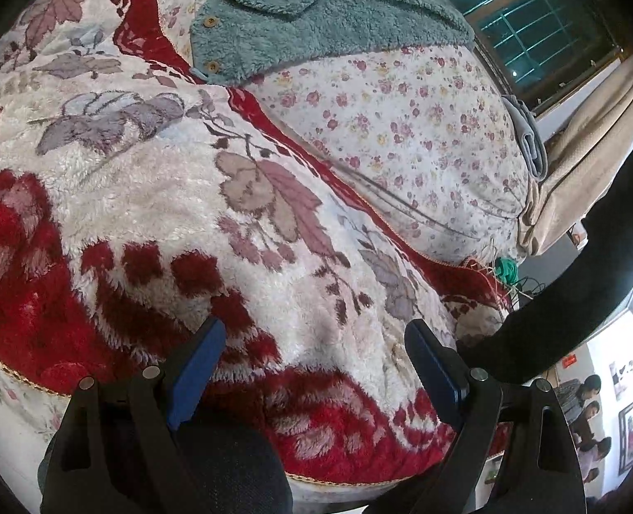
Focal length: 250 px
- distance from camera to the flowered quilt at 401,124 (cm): 50.9
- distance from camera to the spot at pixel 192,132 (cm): 20.1
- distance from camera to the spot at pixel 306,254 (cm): 22.3
